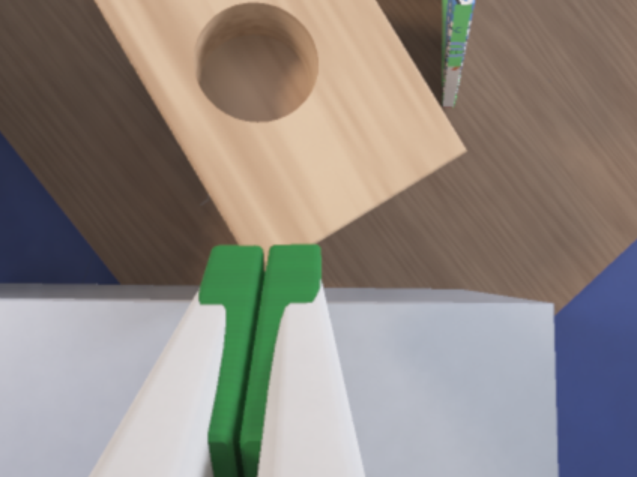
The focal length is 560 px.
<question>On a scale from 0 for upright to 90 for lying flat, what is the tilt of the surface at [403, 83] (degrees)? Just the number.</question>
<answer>90</answer>
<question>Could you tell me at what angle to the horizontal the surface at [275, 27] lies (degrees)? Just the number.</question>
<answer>90</answer>
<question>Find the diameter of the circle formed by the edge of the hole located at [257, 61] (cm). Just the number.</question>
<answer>2.7</answer>
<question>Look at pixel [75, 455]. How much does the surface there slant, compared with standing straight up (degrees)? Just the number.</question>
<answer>90</answer>
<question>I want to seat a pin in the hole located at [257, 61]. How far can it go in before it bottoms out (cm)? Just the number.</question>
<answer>1.8</answer>
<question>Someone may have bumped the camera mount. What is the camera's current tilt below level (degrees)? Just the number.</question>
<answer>82</answer>
